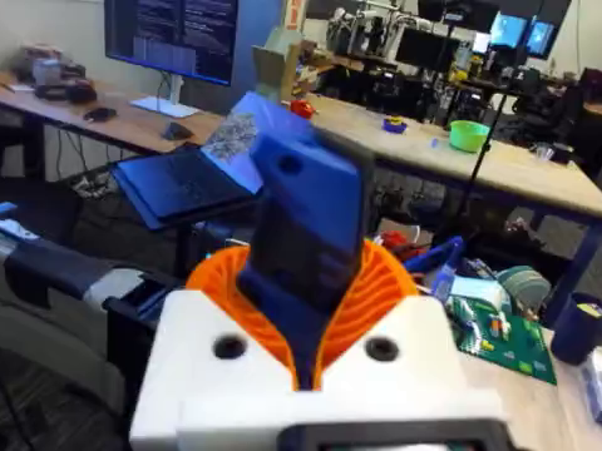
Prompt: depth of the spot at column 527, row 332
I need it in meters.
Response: around 0.813 m

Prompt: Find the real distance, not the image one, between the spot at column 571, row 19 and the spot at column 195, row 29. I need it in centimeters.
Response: around 651.5 cm

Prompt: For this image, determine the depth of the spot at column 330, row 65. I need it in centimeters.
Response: around 422.9 cm

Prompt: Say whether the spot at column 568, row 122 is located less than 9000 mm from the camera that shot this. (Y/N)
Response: Y

